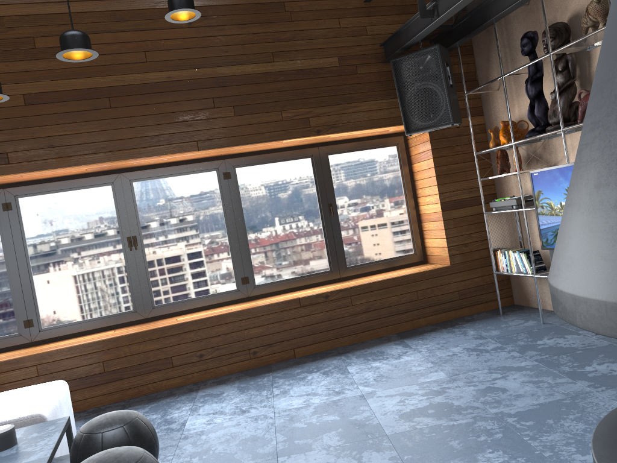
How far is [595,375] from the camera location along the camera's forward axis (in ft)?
10.6

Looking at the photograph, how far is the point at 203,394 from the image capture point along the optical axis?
4196mm

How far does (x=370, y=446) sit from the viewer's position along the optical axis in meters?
2.79

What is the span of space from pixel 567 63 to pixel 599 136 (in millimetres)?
3242

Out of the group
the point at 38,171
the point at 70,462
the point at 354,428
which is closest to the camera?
the point at 70,462

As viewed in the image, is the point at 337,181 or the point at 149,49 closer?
the point at 149,49

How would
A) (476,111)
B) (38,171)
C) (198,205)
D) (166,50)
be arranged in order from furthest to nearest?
(476,111) → (198,205) → (166,50) → (38,171)

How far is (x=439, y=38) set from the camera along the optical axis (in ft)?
17.0

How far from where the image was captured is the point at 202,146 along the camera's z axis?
4.63 meters

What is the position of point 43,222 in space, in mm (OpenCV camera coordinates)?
(-2332, -72, 4694)

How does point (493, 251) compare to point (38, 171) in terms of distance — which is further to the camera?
point (493, 251)

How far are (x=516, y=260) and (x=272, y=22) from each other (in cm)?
308

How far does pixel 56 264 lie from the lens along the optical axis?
4.72 meters

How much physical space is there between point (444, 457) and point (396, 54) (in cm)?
359

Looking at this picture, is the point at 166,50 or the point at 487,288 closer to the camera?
the point at 166,50

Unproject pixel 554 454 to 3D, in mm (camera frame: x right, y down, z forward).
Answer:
(1102, 1005, 2393)

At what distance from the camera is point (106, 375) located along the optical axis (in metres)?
4.37

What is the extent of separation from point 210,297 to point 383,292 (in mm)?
1640

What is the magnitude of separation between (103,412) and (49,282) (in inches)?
50.4

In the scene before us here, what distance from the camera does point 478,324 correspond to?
4906mm

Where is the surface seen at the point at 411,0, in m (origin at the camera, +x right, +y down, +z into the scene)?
(1.00, -2.25, 5.23)

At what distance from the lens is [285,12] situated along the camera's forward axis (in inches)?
192

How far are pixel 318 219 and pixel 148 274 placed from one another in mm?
1724
